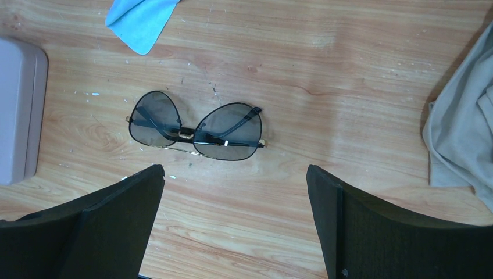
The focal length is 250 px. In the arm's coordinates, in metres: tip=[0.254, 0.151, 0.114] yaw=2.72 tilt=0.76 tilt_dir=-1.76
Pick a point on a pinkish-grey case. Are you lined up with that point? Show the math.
Pinkish-grey case: pixel (22, 57)
Going straight down, the gripper lands at: (258, 145)
Error right in the image ≈ -0.239 m
Error up in the image ≈ 0.087 m
Image right, in the arm's axes = (cos(yaw), sin(yaw)) = (cos(2.72), sin(2.72)) = (-0.912, 0.409)
Image up, in the arm's axes = (-sin(yaw), cos(yaw)) = (-0.409, -0.912)
Move = error right · image right + error up · image up = -0.239 · (-0.912, 0.409) + 0.087 · (-0.409, -0.912) = (0.182, -0.177) m
Target = tip + move = (0.254, 0.151) + (0.182, -0.177) = (0.436, -0.026) m
Length of the move = √(0.182² + (-0.177)²) = 0.254 m
Lined up (within 0.02 m)? 0.254 ≥ 0.02, so no
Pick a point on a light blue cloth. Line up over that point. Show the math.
Light blue cloth: pixel (138, 17)
Going straight down, the gripper lands at: (258, 145)
Error right in the image ≈ -0.120 m
Error up in the image ≈ 0.124 m
Image right, in the arm's axes = (cos(yaw), sin(yaw)) = (cos(2.72), sin(2.72)) = (-0.912, 0.409)
Image up, in the arm's axes = (-sin(yaw), cos(yaw)) = (-0.409, -0.912)
Move = error right · image right + error up · image up = -0.120 · (-0.912, 0.409) + 0.124 · (-0.409, -0.912) = (0.059, -0.162) m
Target = tip + move = (0.254, 0.151) + (0.059, -0.162) = (0.313, -0.011) m
Length of the move = √(0.059² + (-0.162)²) = 0.172 m
Lined up to begin with (within 0.02 m)? 0.172 ≥ 0.02, so no
